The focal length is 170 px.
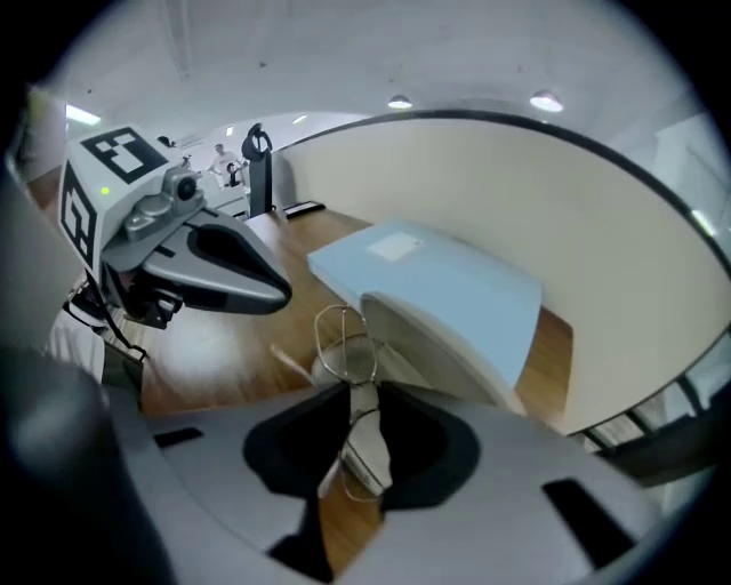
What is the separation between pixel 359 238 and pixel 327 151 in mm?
419

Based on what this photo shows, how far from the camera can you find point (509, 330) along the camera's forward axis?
157 mm

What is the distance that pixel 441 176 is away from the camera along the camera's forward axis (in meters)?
0.273

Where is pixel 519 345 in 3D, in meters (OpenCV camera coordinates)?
(0.160, 0.053, 0.143)

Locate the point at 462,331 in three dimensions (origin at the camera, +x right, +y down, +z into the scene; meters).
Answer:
(0.099, 0.038, 0.165)

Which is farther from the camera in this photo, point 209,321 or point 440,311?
point 209,321

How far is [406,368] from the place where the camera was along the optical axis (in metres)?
0.151

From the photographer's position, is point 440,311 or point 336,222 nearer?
point 440,311

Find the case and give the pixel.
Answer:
(446,343)

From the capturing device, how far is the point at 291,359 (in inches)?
7.58

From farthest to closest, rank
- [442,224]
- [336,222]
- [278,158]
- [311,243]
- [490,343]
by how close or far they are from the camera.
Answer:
[278,158]
[336,222]
[311,243]
[442,224]
[490,343]

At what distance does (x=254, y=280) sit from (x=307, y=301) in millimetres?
148

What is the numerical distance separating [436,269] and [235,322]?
12.80 inches

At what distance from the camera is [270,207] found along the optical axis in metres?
0.734

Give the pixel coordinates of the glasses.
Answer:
(343, 349)

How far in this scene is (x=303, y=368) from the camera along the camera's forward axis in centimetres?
18.4

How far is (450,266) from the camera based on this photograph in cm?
24.4

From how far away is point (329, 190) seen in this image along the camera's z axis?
1.843 ft

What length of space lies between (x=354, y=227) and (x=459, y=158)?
0.307 metres
